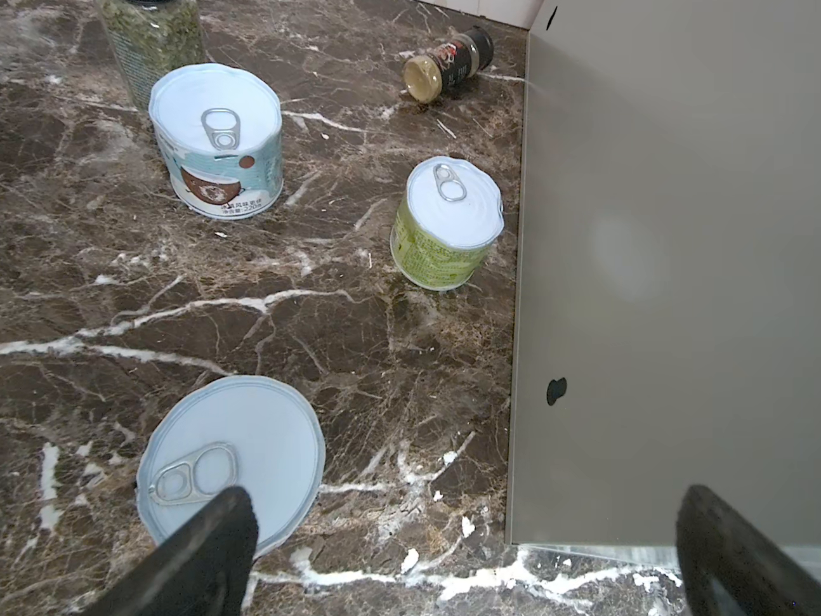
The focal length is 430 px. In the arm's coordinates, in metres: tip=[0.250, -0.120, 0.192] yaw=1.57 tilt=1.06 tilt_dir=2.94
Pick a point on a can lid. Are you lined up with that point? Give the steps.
Can lid: pixel (242, 436)
Going straight down, the gripper lands at: (351, 543)
Gap right in the image ≈ -0.062 m
Gap up in the image ≈ 0.038 m
Image right, in the arm's axes = (cos(yaw), sin(yaw)) = (cos(1.57), sin(1.57)) = (0.001, 1.000)
Image up, in the arm's axes = (-sin(yaw), cos(yaw)) = (-1.000, 0.001)
Move = gap right × image right + gap up × image up = -0.062 × (0.001, 1.000) + 0.038 × (-1.000, 0.001) = (-0.038, -0.062) m
Target = tip + move = (0.250, -0.120) + (-0.038, -0.062) = (0.212, -0.182) m
Distance to move = √((-0.038)² + (-0.062)²) = 0.073 m
Lined up (within 0.02 m)? 0.073 ≥ 0.02, so no
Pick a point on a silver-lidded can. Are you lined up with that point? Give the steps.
Silver-lidded can: pixel (217, 116)
Going straight down, the gripper lands at: (351, 543)
Gap right in the image ≈ -0.120 m
Gap up in the image ≈ 0.216 m
Image right, in the arm's axes = (cos(yaw), sin(yaw)) = (cos(1.57), sin(1.57)) = (0.001, 1.000)
Image up, in the arm's axes = (-sin(yaw), cos(yaw)) = (-1.000, 0.001)
Move = gap right × image right + gap up × image up = -0.120 × (0.001, 1.000) + 0.216 × (-1.000, 0.001) = (-0.216, -0.120) m
Target = tip + move = (0.250, -0.120) + (-0.216, -0.120) = (0.034, -0.240) m
Distance to move = √((-0.216)² + (-0.120)²) = 0.247 m
Lined up (within 0.02 m)? 0.247 ≥ 0.02, so no
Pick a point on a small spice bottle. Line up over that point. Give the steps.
Small spice bottle: pixel (145, 2)
Going straight down, the gripper lands at: (351, 543)
Gap right in the image ≈ -0.165 m
Gap up in the image ≈ 0.255 m
Image right, in the arm's axes = (cos(yaw), sin(yaw)) = (cos(1.57), sin(1.57)) = (0.001, 1.000)
Image up, in the arm's axes = (-sin(yaw), cos(yaw)) = (-1.000, 0.001)
Move = gap right × image right + gap up × image up = -0.165 × (0.001, 1.000) + 0.255 × (-1.000, 0.001) = (-0.255, -0.165) m
Target = tip + move = (0.250, -0.120) + (-0.255, -0.165) = (-0.005, -0.285) m
Distance to move = √((-0.255)² + (-0.165)²) = 0.304 m
Already lined up (within 0.02 m)? 0.304 ≥ 0.02, so no
